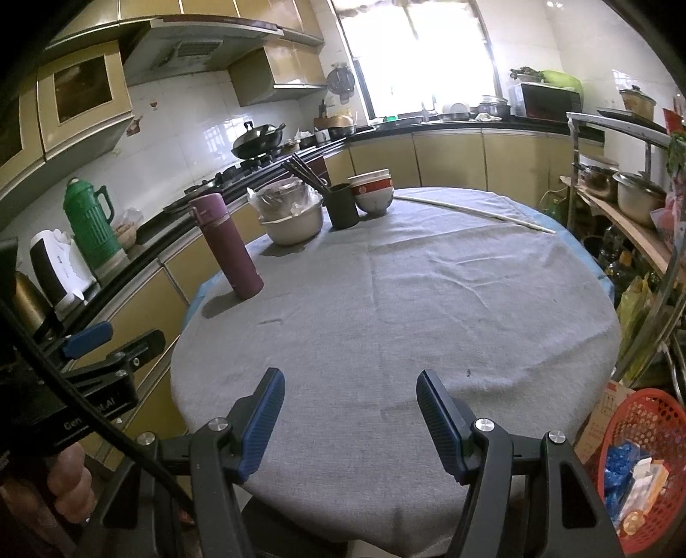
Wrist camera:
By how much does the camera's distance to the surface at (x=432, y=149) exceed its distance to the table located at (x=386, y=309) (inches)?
37.4 in
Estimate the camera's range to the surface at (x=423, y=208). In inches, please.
25.2 in
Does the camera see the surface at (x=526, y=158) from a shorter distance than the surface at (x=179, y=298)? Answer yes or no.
no
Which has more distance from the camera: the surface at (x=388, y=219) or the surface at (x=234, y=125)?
the surface at (x=234, y=125)
